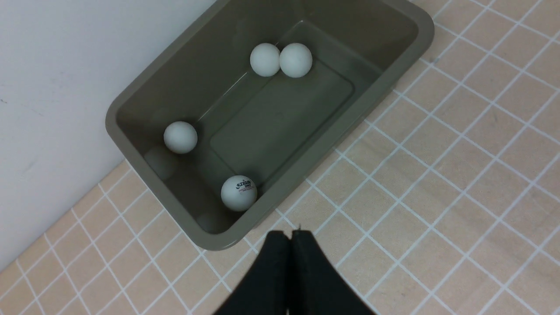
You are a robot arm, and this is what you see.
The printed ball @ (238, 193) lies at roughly 41.5cm from the camera.
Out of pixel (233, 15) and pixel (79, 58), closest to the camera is pixel (79, 58).
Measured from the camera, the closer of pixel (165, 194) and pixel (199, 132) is pixel (165, 194).
